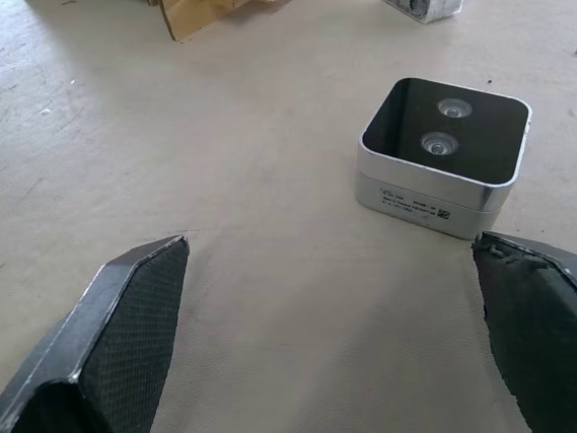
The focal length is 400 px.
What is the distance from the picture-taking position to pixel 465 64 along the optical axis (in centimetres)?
17.4

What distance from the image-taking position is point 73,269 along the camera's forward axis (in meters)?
0.11

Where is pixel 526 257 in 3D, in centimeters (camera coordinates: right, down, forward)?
(4.6, 0.8, 7.7)

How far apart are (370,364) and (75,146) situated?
0.430ft

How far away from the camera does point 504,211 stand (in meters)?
0.12

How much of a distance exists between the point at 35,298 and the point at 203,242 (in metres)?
0.05

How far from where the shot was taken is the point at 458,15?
20.3cm

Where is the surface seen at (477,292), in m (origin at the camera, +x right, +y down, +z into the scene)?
(0.049, 0.020, 0.104)

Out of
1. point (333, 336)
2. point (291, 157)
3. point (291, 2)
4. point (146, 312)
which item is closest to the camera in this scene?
point (146, 312)

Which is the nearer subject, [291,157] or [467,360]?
[467,360]

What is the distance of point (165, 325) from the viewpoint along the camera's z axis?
0.09 metres

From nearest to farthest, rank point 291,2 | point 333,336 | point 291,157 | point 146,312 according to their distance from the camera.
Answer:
point 146,312 → point 333,336 → point 291,157 → point 291,2

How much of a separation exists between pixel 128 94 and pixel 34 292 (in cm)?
9.7

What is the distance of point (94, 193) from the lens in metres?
0.14

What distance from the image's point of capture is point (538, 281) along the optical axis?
7.1cm

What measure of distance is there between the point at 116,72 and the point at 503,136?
165 millimetres

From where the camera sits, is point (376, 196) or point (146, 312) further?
point (376, 196)

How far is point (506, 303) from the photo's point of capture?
0.08 meters

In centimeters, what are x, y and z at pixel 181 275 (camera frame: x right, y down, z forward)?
(-2.7, 1.5, 10.2)

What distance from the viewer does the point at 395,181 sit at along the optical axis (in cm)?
11.1

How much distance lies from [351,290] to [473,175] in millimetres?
44

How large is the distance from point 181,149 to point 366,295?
86 millimetres
